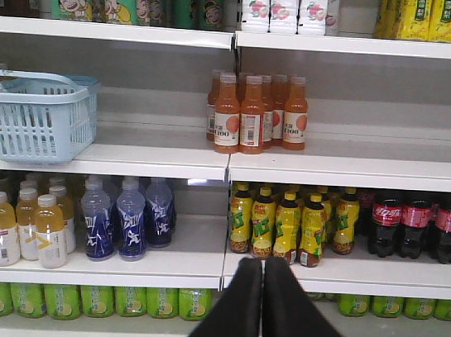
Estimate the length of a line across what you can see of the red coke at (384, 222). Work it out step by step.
Real size ≈ 7.4 cm
Edges: (372, 221), (398, 225)
Apparent size = √((398 − 372)² + (225 − 221)²) = 26 px
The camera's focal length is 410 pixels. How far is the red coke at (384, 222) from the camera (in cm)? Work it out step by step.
Distance = focal length × real size ÷ apparent size = 410 × 7.4 ÷ 26 = 116.7 cm
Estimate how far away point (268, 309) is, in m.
0.095
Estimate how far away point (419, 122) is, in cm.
127.8
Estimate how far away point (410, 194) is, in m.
1.158
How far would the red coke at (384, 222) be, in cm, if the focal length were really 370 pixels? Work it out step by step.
Distance = focal length × real size ÷ apparent size = 370 × 7.4 ÷ 26 = 105.3 cm
